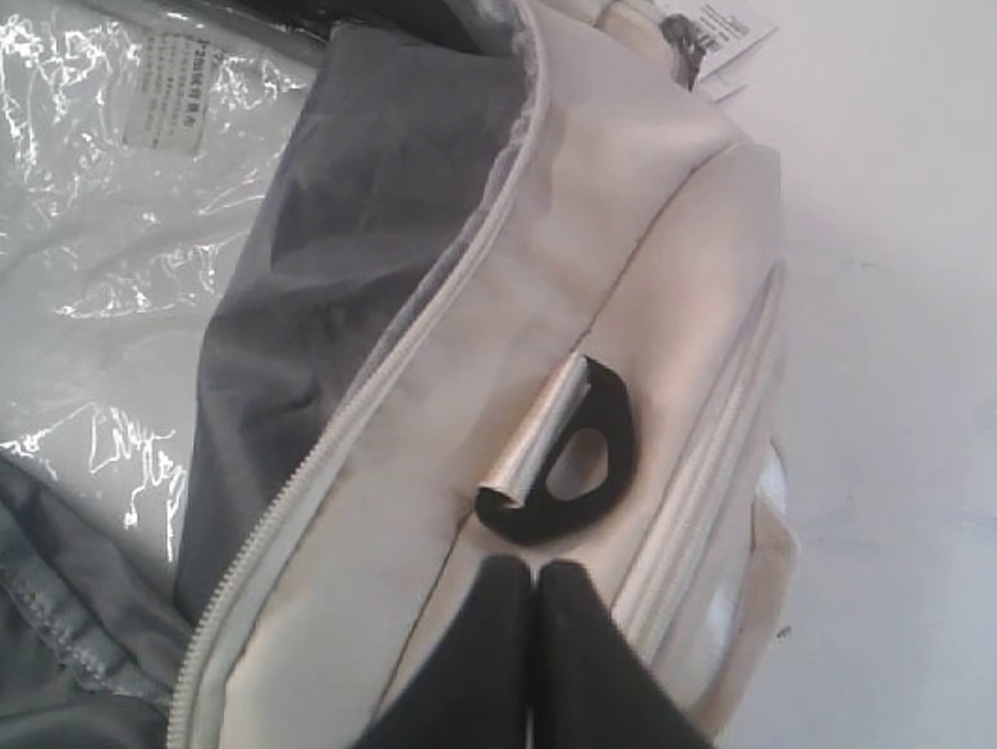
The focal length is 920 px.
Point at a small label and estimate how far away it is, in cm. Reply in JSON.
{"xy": [166, 121], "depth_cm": 37.4}
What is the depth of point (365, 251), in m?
0.27
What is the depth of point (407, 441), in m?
0.22
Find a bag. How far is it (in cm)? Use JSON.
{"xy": [467, 311], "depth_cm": 23.1}
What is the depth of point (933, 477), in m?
0.41
